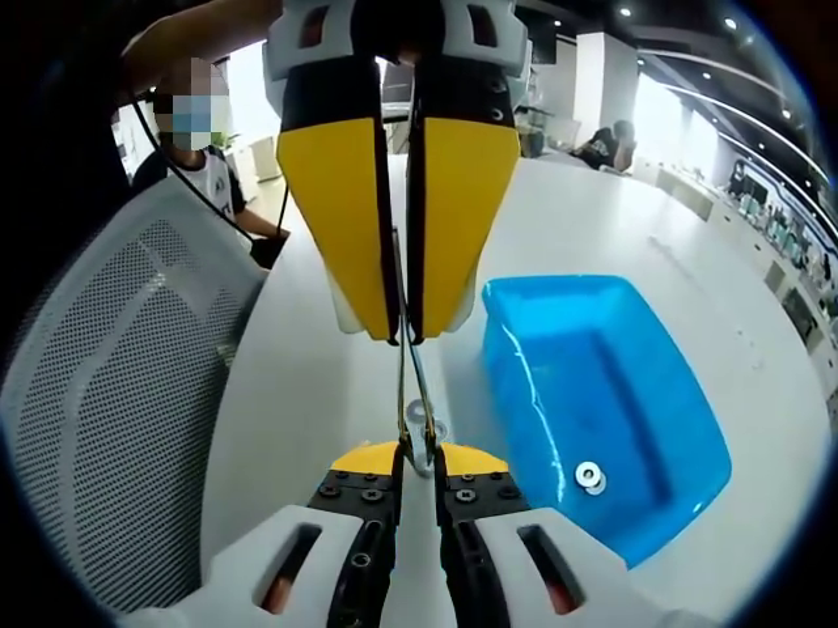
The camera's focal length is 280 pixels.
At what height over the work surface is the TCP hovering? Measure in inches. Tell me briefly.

I'd estimate 0.7 inches.

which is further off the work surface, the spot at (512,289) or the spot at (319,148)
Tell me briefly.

It's the spot at (319,148).

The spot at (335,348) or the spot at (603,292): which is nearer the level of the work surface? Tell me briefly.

The spot at (335,348) is lower.

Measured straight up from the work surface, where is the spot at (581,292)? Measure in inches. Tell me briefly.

It's 1.7 inches up.

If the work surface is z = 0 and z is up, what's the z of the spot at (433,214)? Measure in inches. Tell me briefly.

It's 5.1 inches up.

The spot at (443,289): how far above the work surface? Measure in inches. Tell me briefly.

It's 4.6 inches up.

